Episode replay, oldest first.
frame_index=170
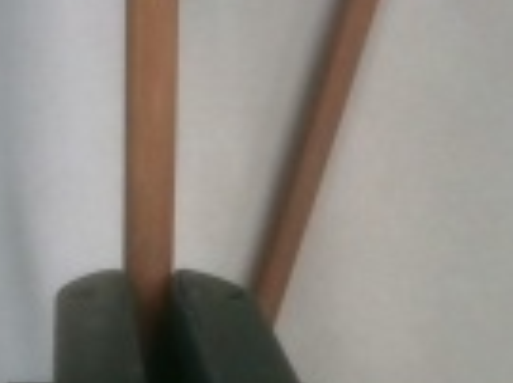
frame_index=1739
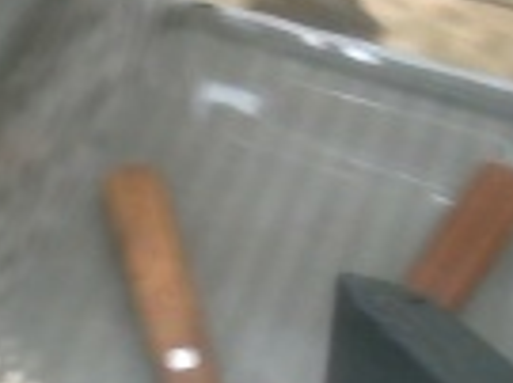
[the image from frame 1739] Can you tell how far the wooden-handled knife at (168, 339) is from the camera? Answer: About 8.3 inches
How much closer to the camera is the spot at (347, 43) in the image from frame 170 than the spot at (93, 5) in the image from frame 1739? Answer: 1.8 inches
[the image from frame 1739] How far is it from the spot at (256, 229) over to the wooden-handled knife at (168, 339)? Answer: About 1.7 inches
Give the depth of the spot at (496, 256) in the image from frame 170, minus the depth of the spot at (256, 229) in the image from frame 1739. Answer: -2.2 inches
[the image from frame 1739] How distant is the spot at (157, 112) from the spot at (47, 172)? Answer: About 1.7 inches
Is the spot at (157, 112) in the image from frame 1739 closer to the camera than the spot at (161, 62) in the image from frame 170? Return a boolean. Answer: False
